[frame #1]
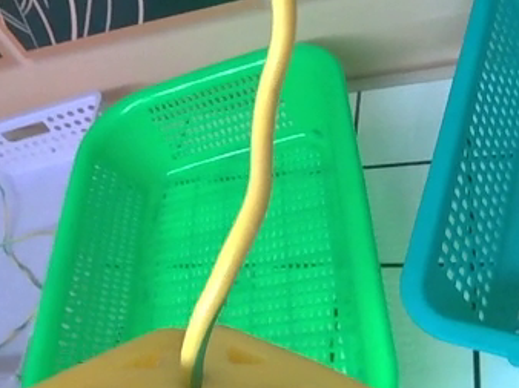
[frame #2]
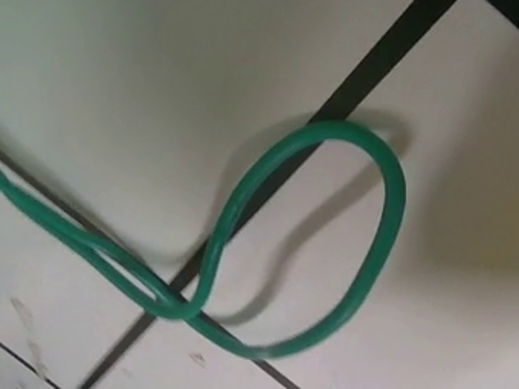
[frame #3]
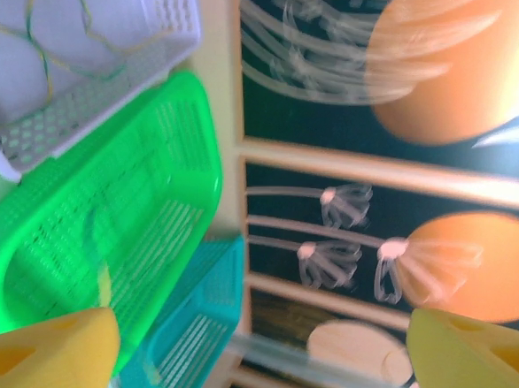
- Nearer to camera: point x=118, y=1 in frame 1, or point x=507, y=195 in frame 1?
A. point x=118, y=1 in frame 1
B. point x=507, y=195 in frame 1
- B. point x=507, y=195 in frame 1
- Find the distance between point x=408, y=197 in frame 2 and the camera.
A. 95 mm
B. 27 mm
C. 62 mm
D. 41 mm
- A. 95 mm
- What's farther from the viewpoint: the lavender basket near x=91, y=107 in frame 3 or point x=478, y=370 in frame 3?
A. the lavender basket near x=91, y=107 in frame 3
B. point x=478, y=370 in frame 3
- A. the lavender basket near x=91, y=107 in frame 3
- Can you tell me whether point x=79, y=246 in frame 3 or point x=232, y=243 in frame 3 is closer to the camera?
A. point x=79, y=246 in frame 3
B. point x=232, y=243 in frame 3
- A. point x=79, y=246 in frame 3
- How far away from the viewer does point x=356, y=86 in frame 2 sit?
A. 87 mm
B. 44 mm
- A. 87 mm
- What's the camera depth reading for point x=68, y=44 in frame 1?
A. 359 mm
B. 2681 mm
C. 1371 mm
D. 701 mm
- D. 701 mm
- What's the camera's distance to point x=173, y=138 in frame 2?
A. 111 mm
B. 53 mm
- A. 111 mm
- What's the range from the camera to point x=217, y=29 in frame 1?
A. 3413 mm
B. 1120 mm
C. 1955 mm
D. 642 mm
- D. 642 mm
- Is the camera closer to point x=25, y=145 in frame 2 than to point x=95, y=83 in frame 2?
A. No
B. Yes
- A. No
